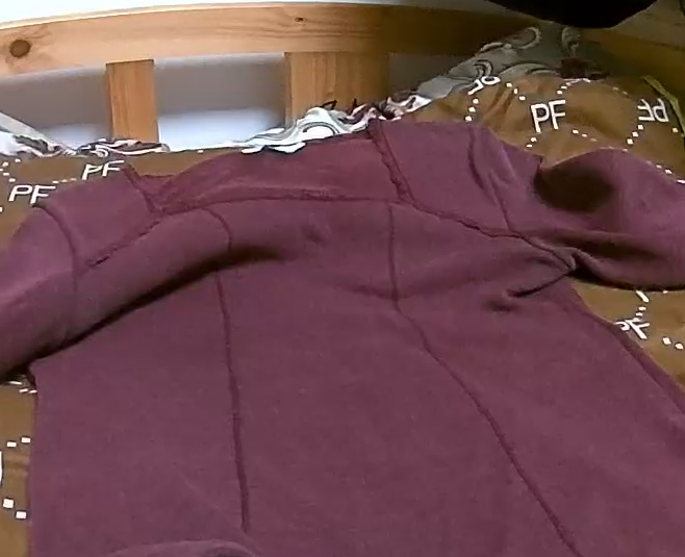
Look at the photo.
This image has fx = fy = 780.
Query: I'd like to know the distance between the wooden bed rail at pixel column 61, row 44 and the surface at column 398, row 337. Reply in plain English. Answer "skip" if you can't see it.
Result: ~46.6 centimeters
